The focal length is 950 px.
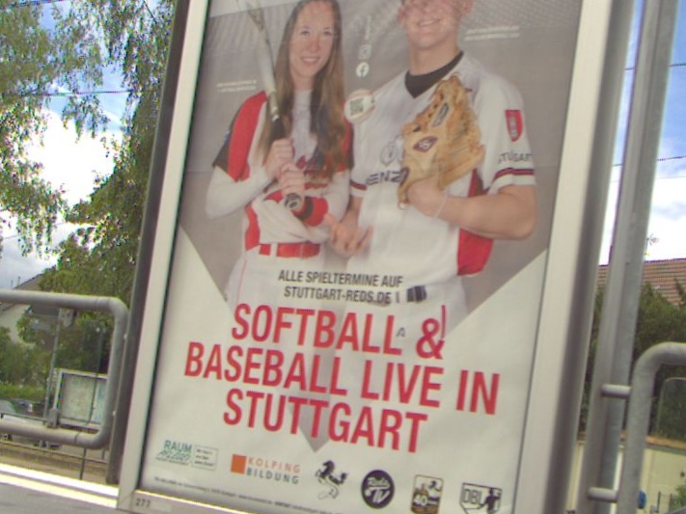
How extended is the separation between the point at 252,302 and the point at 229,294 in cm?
9

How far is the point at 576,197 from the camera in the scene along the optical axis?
7.54ft

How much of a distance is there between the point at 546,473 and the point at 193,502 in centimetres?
105

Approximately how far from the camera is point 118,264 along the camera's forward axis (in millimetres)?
17990

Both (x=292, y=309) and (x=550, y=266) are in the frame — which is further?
(x=292, y=309)

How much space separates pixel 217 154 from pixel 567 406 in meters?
1.30

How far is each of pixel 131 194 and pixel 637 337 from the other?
16.9 m

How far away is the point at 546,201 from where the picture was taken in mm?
2369

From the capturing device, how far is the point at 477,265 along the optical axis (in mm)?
2403

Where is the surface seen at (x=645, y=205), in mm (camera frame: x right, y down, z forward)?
(727, -114, 2327)

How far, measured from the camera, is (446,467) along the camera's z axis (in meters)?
2.33

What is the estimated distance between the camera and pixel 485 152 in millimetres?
2457

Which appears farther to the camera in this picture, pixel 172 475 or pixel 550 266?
pixel 172 475

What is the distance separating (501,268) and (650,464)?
58cm

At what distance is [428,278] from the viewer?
245 cm

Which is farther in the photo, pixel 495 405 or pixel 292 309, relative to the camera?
pixel 292 309

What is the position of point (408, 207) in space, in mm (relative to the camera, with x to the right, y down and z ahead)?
(172, -119, 2540)

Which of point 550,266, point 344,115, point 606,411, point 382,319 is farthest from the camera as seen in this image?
point 344,115

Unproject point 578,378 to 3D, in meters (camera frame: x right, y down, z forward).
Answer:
(0.56, 0.28, 2.24)

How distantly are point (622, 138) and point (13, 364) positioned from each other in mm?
49423

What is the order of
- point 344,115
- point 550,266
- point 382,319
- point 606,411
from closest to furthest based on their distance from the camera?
1. point 606,411
2. point 550,266
3. point 382,319
4. point 344,115

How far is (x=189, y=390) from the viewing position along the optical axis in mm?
2782

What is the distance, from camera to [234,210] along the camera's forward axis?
283 centimetres
